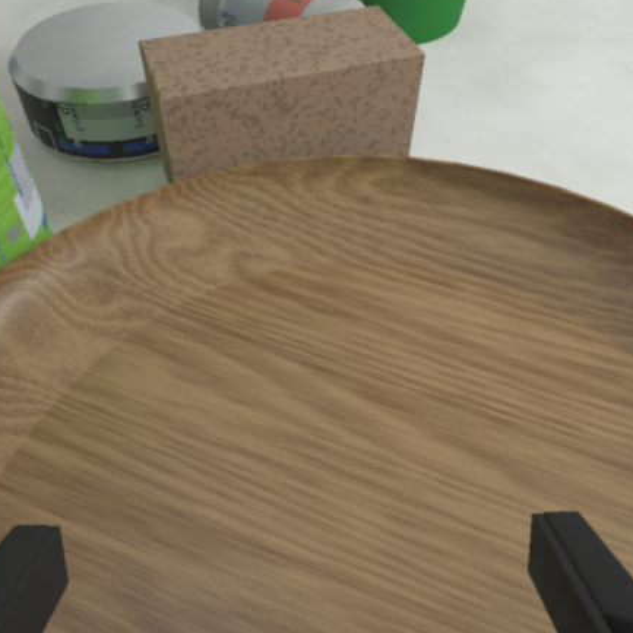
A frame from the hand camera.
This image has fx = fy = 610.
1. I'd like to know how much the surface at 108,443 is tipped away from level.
0 degrees.
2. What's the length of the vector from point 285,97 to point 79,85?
3.4 inches.
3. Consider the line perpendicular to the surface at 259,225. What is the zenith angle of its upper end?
29 degrees.
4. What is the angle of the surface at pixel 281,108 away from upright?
0 degrees.
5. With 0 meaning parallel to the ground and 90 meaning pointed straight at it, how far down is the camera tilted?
51 degrees.
